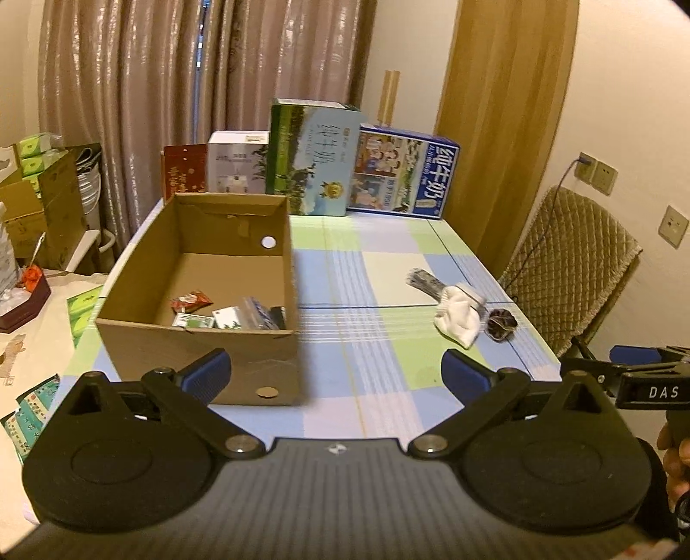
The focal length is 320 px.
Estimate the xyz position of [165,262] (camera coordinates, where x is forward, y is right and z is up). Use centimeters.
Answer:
(49.3, -29.1, 1.7)

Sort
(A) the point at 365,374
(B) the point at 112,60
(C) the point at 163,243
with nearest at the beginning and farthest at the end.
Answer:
(A) the point at 365,374 < (C) the point at 163,243 < (B) the point at 112,60

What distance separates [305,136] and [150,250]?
0.419m

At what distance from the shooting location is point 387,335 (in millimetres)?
496

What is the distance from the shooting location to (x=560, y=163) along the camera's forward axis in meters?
0.897

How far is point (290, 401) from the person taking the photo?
358 millimetres

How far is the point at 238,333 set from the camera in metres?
0.281

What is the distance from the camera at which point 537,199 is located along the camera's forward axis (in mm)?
1029

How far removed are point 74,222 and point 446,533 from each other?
1559 millimetres

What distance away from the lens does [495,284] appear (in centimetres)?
65.9

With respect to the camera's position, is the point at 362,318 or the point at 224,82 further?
the point at 224,82

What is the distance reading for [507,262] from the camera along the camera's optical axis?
3.962 feet

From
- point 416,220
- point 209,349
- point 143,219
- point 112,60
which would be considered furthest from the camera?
point 143,219

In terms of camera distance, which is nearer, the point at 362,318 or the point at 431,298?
the point at 362,318

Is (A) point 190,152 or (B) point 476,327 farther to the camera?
(A) point 190,152

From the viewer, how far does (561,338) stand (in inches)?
32.69

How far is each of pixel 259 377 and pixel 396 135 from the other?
0.655 metres

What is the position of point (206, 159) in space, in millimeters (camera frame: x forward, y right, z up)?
(653, -295, 256)

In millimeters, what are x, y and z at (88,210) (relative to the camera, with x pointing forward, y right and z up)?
(1211, -1221, 306)

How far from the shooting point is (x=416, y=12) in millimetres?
827

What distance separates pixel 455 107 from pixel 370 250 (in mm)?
518

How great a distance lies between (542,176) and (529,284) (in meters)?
0.412

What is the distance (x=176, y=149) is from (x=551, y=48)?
46.60 inches
